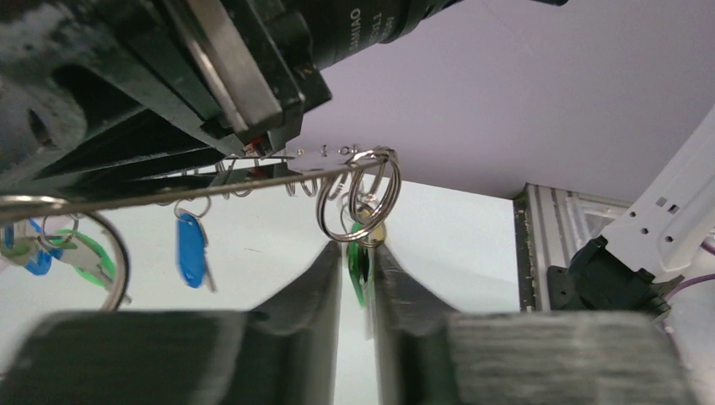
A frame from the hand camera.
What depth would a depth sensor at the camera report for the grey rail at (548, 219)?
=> 61.4 centimeters
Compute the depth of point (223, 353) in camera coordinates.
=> 3.2 centimeters
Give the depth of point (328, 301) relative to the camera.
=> 8.7 centimeters
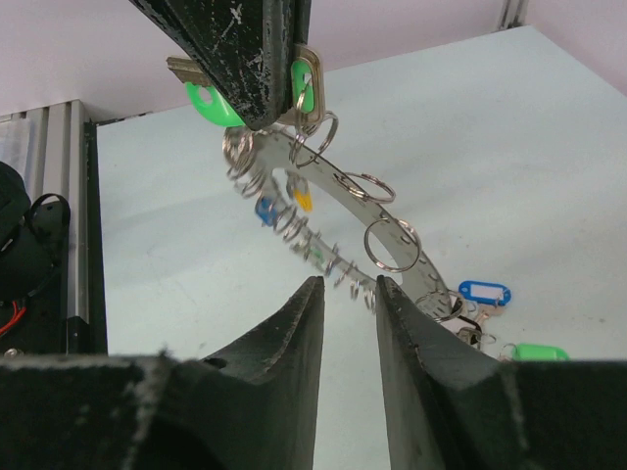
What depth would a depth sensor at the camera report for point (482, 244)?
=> 42.6 centimeters
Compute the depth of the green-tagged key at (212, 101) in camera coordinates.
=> 13.2 centimeters
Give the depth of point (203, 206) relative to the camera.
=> 49.3 centimeters
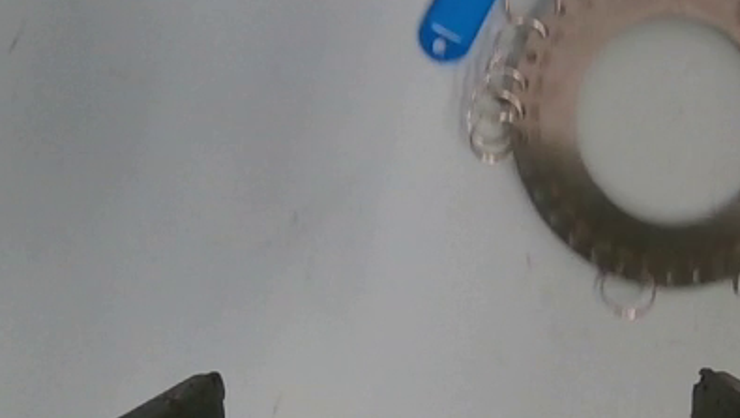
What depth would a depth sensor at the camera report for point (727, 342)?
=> 31.9 centimeters
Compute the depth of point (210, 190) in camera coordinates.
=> 33.1 centimeters
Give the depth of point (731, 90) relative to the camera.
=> 33.5 centimeters
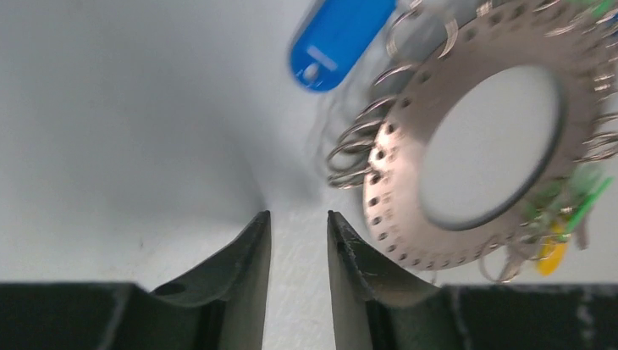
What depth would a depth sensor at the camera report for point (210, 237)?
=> 14.3 centimeters
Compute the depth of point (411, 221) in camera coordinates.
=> 17.8 centimeters
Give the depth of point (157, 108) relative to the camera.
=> 11.4 centimeters
